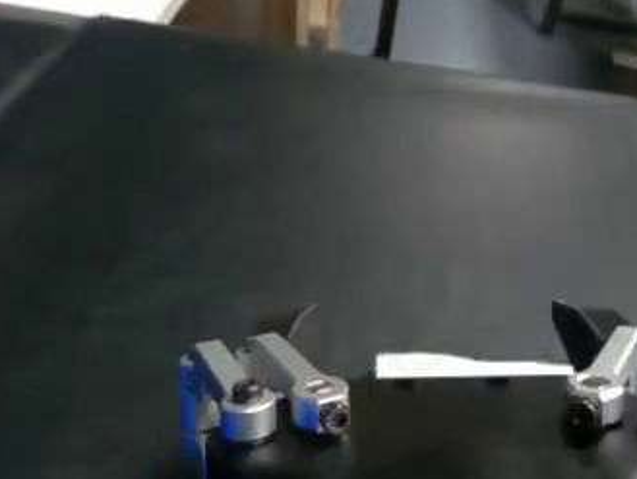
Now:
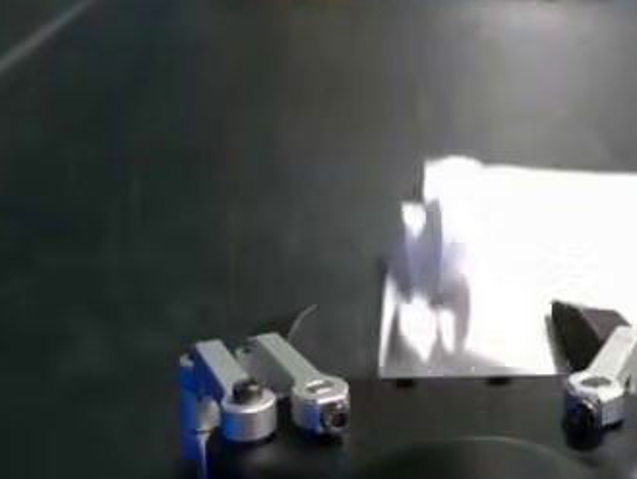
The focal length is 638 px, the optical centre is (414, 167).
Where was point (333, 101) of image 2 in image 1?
[346, 279]
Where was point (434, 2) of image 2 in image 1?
[467, 93]
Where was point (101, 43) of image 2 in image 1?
[57, 145]
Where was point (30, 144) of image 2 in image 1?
out of view
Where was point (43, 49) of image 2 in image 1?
out of view
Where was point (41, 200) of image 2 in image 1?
out of view
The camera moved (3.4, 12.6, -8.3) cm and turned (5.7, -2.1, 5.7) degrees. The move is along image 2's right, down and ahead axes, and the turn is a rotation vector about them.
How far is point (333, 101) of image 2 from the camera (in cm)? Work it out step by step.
Same point in image 1: (346, 279)
Lens distortion: small
With the camera's turn undone = (346, 279) rotated by (-5.7, 2.1, -5.7) degrees = (383, 351)
Shift in y = 351 - 101 = 250 px
Pixels from centre = 351 - 167 = 184 px
Depth = (focal length * move down - pixels from centre * move ahead) / shift = (638 * 12.6 - 184 * (-8.3)) / 250 = (8038.8 - (-1527.2)) / 250 = 9566 / 250 = 38.3 cm
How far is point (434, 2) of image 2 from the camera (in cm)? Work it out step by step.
Same point in image 1: (467, 93)
Lens distortion: small
With the camera's turn undone = (467, 93) rotated by (-5.7, 2.1, -5.7) degrees = (486, 151)
Shift in y = 151 - 2 = 149 px
Pixels from centre = 151 - 167 = -16 px
Depth = (focal length * move down - pixels from centre * move ahead) / shift = (638 * 12.6 - (-16) * (-8.3)) / 149 = (8038.8 - 132.8) / 149 = 7906 / 149 = 53.1 cm
